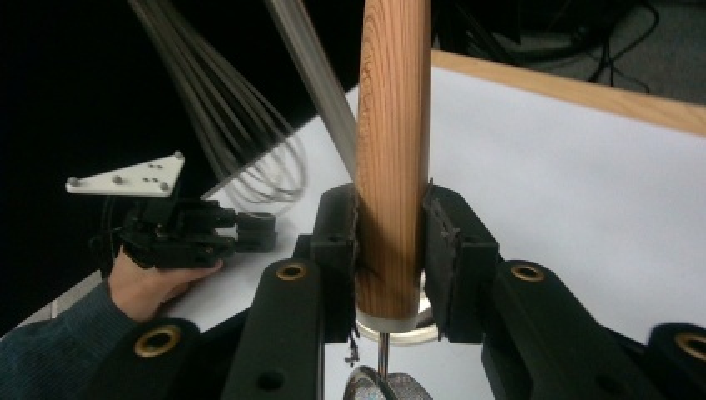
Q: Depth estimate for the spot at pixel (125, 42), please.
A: It's about 102.7 cm away.
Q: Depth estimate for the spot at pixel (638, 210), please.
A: It's about 29.1 cm away.
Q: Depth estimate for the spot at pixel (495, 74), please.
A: It's about 48.8 cm away.
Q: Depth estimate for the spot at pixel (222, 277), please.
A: It's about 40.0 cm away.
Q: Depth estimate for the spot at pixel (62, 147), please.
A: It's about 105.5 cm away.
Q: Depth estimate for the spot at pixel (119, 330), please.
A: It's about 34.3 cm away.
